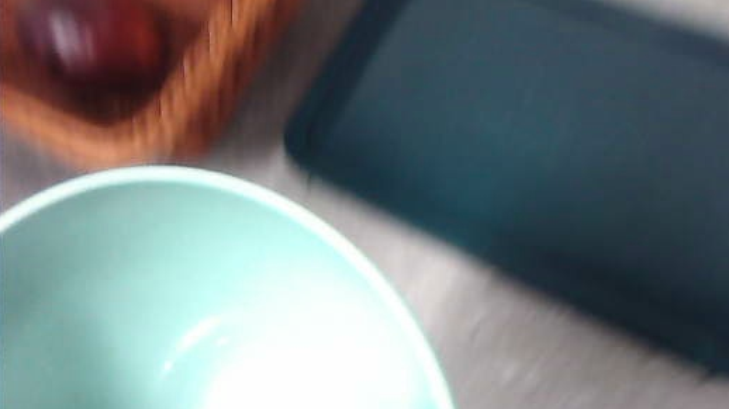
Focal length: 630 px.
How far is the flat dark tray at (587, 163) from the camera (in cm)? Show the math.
Physical span: about 15.4 cm
Edge pixels: (519, 280), (645, 14)
Apparent span = sqrt((645 - 519)^2 + (280 - 14)^2) = 294 px
Depth = focal length * physical span / apparent span = 630 * 15.4 / 294 = 33.0 cm
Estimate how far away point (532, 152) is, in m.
0.317
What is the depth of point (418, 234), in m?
0.317
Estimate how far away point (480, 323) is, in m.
0.300
